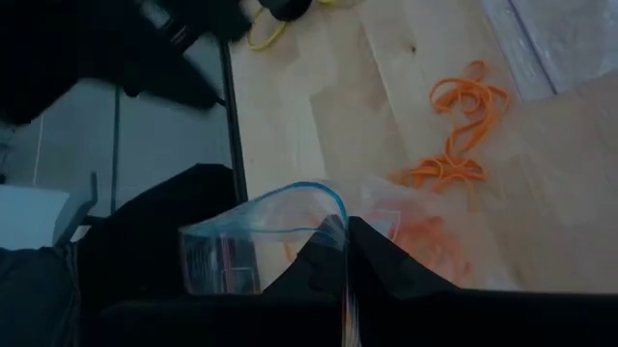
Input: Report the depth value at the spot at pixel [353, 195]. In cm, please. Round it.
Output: The camera is 31 cm from the spot at pixel [353, 195].
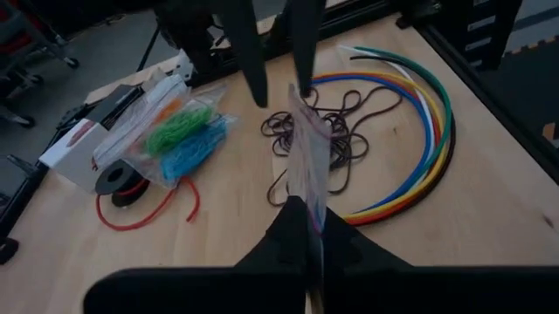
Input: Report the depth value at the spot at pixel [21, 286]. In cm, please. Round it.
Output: The camera is 38 cm from the spot at pixel [21, 286].
